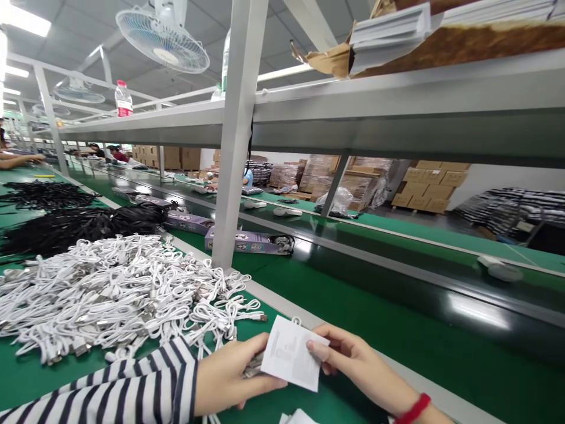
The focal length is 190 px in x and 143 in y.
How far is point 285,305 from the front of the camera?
382 millimetres

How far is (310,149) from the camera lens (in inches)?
44.70

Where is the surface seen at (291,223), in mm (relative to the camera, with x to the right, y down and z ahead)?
(47, 96, 1136)

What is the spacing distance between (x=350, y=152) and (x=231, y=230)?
856 mm

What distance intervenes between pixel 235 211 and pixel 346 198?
2.589 feet

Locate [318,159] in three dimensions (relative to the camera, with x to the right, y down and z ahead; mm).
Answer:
(951, -1914, 5354)

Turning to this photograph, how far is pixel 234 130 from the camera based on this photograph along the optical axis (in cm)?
31.8

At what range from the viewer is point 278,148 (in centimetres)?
113.6

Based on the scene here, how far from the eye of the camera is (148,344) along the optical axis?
25.5 cm

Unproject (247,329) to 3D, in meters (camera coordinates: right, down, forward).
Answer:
(-0.062, 0.274, 0.319)

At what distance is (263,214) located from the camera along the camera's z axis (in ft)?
3.40

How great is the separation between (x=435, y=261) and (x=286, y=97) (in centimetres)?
89.9

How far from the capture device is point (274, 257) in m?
0.60

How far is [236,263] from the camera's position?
0.56m

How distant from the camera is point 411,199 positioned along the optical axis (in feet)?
17.49
